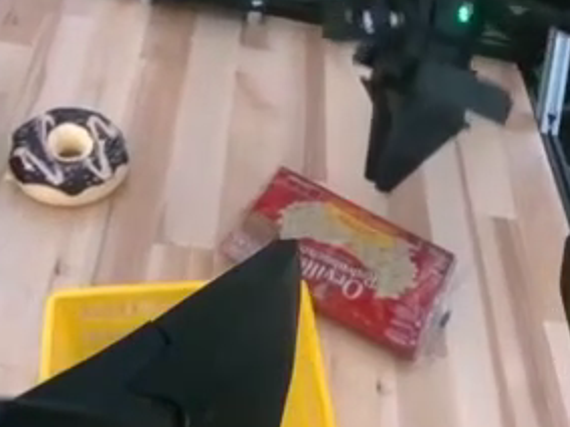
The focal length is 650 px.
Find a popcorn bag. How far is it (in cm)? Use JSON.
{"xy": [373, 270], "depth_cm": 50.8}
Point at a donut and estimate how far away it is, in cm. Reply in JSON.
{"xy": [69, 160], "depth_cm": 46.9}
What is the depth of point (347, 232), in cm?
52.6
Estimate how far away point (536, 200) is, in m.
0.628
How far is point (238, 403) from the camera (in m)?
0.072
